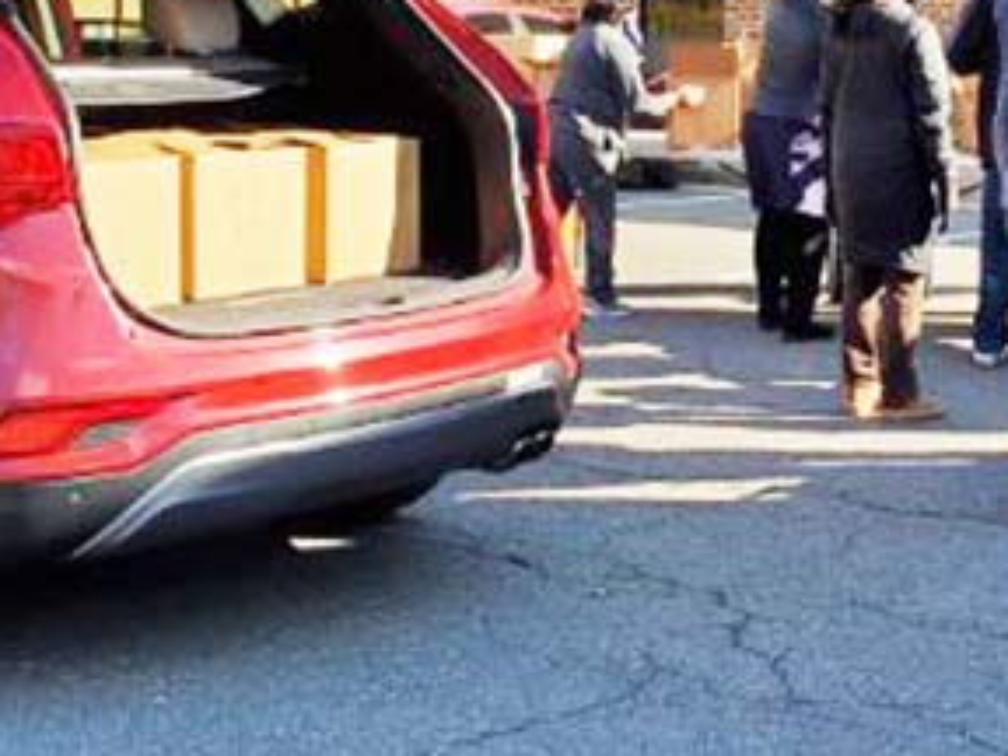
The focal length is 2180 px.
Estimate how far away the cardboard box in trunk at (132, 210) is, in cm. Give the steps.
Edge pixels: (134, 134), (139, 307)
Real span ~ 38.6 cm
Span in pixels = sqrt((139 - 134)**2 + (307 - 134)**2) = 173 px
Distance from the camera = focal length * real span / span in pixels = 2180 * 38.6 / 173 = 486.4 cm
